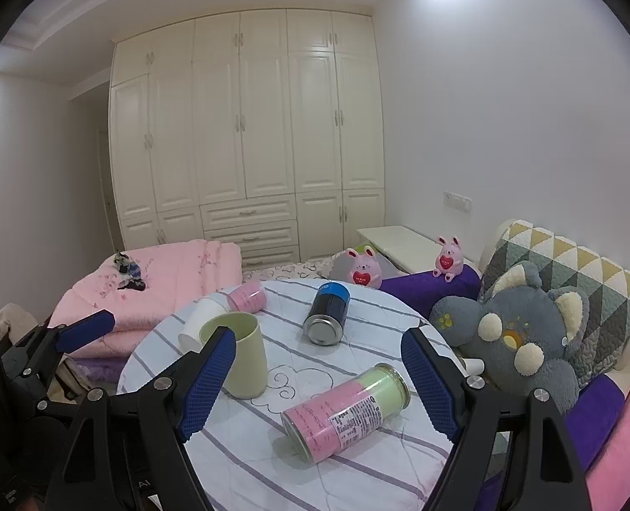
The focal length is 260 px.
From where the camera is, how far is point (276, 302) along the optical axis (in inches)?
21.16

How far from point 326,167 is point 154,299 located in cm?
164.1

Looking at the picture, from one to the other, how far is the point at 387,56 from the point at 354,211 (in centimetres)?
143.5

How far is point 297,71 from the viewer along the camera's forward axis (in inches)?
67.70

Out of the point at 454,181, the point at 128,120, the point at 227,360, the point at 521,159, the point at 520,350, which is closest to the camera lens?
the point at 227,360

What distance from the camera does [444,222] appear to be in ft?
4.721

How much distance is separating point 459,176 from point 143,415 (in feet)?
5.058

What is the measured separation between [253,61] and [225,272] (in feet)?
5.542

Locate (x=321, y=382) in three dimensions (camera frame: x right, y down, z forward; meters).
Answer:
(0.009, 0.174, 0.325)

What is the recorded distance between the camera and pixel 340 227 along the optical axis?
7.341 feet

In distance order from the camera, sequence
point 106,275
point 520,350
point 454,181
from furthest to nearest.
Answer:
point 454,181
point 106,275
point 520,350

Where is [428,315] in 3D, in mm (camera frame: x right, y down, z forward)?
(404, 211, 845)

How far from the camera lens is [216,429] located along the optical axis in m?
0.246

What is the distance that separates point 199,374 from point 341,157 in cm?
215.9

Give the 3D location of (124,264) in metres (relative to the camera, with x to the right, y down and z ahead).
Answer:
(-1.003, 0.040, 1.100)

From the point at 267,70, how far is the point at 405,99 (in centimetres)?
110.1

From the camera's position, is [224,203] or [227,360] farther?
[224,203]

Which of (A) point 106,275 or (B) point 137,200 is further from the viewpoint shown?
(B) point 137,200

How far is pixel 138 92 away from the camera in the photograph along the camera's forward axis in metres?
1.471

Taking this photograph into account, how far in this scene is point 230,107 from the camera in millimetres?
1724

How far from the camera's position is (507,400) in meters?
0.058

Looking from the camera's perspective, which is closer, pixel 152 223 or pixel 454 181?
pixel 454 181

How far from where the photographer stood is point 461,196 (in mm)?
1255
